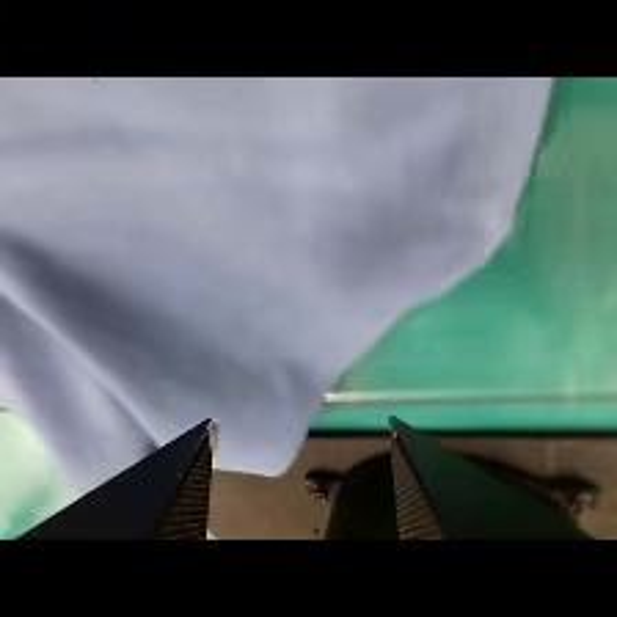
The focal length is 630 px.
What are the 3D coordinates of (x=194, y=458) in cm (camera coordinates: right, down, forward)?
(-1.7, 2.6, 14.2)

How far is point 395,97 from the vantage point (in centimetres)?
16.4

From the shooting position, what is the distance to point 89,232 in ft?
0.738

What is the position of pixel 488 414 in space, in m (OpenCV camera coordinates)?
(0.082, 0.027, 0.233)

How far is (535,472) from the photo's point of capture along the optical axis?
247mm

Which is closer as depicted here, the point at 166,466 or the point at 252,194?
the point at 166,466

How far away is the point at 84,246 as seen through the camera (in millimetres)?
230

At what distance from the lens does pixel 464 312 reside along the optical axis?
204mm

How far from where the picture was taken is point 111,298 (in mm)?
243

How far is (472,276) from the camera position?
7.61 inches

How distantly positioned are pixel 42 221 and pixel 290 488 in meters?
0.165

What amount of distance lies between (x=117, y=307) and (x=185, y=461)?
0.121 m

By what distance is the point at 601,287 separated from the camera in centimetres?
18.5

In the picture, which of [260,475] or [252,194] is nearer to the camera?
[252,194]

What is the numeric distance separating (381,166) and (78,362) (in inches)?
6.20

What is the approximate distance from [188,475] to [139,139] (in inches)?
4.43

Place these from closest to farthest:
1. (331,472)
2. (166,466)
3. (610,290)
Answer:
(166,466) → (610,290) → (331,472)

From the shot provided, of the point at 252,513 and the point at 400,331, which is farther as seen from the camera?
the point at 252,513

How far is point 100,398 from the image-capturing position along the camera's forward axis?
11.29 inches

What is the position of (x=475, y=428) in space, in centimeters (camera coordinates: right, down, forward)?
(7.9, 3.3, 24.1)

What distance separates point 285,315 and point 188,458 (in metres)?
0.096

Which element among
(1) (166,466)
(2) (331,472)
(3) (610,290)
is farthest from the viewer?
(2) (331,472)
